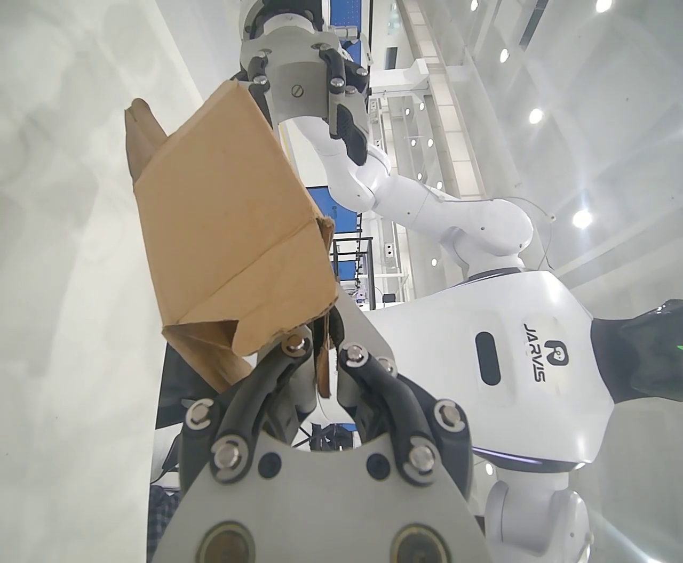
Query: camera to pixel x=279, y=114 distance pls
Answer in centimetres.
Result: about 18.1 centimetres
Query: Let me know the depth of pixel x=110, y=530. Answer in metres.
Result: about 0.230 metres
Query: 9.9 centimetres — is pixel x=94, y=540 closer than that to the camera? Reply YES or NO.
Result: NO
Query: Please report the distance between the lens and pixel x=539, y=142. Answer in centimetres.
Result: about 369.0 centimetres
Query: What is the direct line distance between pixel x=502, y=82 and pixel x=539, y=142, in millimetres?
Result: about 1387 millimetres
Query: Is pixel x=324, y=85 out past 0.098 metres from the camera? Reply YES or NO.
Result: YES
